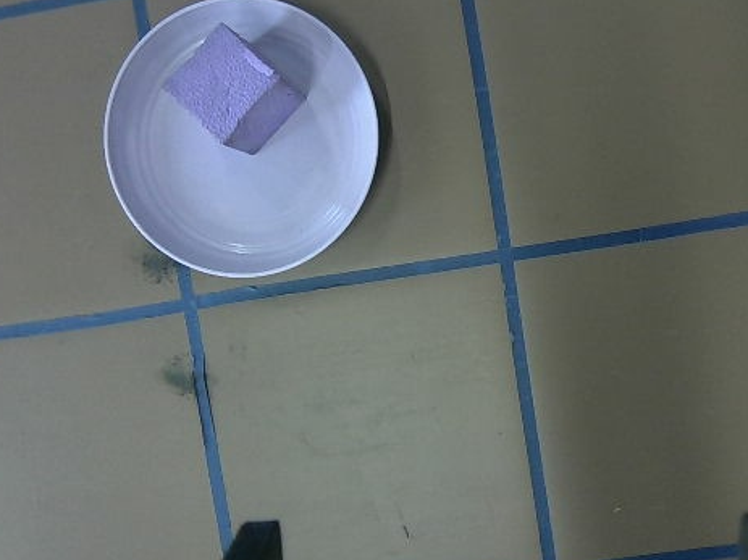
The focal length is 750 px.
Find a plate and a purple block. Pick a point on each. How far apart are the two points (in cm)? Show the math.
Plate: pixel (236, 215), depth ≈ 55.1 cm
Purple block: pixel (239, 99), depth ≈ 48.4 cm
Offset across the image ≈ 7.5 cm
Depth offset = 55.1 − 48.4 = 6.7 cm
Straight-line distance = √(offset across the image² + depth offset²) = √(7.5² + 6.7²) = 10.1 cm
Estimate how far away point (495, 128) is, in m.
0.54
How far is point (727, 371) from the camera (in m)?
0.54
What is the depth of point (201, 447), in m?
0.56
